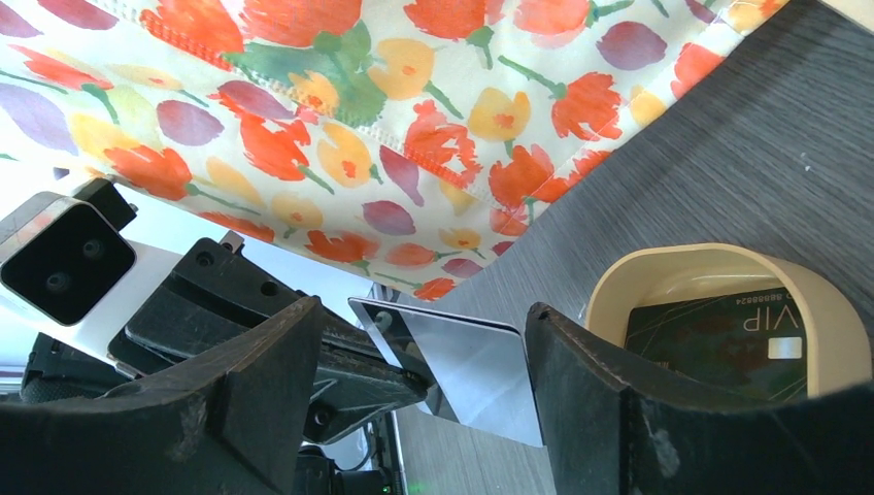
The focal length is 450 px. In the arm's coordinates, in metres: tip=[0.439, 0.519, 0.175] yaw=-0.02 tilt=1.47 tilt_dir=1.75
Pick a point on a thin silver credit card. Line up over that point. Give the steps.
Thin silver credit card: at (474, 371)
Going straight down, the gripper lands at: (675, 351)
Gap right in the picture ≈ 0.007 m, ignoring height (the point only appears left of the landing spot because of the viewpoint)
Gap up in the picture ≈ -0.021 m
Picture right, in the arm's axes = (cos(yaw), sin(yaw)) = (cos(-0.02), sin(-0.02)) = (1.000, -0.020)
Picture up, in the arm's axes = (-sin(yaw), cos(yaw)) = (0.020, 1.000)
Move = gap right × picture right + gap up × picture up = 0.007 × (1.000, -0.020) + (-0.021) × (0.020, 1.000) = (0.007, -0.021) m
Target = tip + move = (0.439, 0.519) + (0.007, -0.021) = (0.446, 0.498) m
Length of the move = √(0.007² + (-0.021)²) = 0.022 m
Lined up to begin with (within 0.02 m)? 0.022 ≥ 0.02, so no
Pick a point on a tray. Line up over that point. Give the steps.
Tray: at (700, 263)
Going straight down, the gripper lands at: (675, 351)
Gap right in the picture ≈ 0.027 m
Gap up in the picture ≈ 0.031 m
Picture right, in the arm's axes = (cos(yaw), sin(yaw)) = (cos(-0.02), sin(-0.02)) = (1.000, -0.020)
Picture up, in the arm's axes = (-sin(yaw), cos(yaw)) = (0.020, 1.000)
Move = gap right × picture right + gap up × picture up = 0.027 × (1.000, -0.020) + 0.031 × (0.020, 1.000) = (0.028, 0.030) m
Target = tip + move = (0.439, 0.519) + (0.028, 0.030) = (0.467, 0.549) m
Length of the move = √(0.028² + 0.030²) = 0.041 m
Lined up to begin with (within 0.02 m)? 0.041 ≥ 0.02, so no
